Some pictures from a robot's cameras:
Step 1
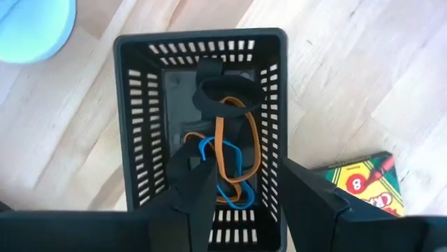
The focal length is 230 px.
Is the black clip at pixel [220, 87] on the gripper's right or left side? Left.
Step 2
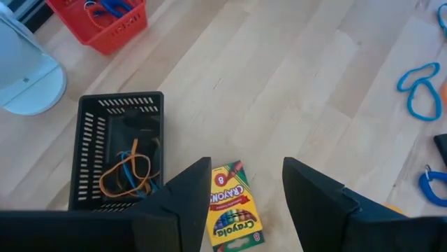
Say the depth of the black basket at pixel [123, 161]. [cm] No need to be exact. 31 cm.
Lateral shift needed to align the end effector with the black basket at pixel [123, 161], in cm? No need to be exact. 15 cm to the left.
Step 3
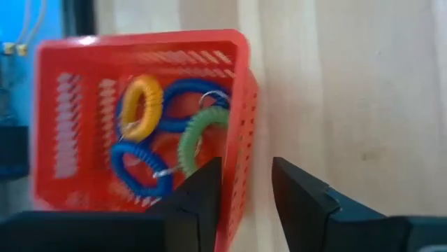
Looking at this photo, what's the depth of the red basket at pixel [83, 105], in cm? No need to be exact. 17 cm.
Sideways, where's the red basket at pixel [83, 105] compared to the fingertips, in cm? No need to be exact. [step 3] 12 cm to the left.
